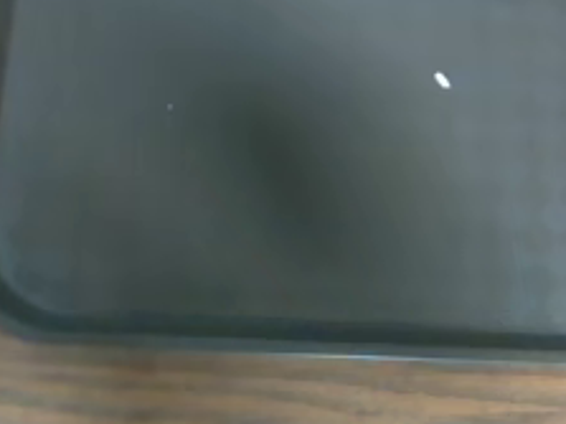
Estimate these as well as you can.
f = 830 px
How much farther off is the point at <508, 34> than the point at <255, 331>? Give it in mm.
Answer:
48
Which one is farther, camera-wise: the point at <161, 11> or the point at <295, 382>?
Answer:
point at <161, 11>
What's the distance from my viewpoint to the point at <389, 102>? Give it in mm.
Answer:
323
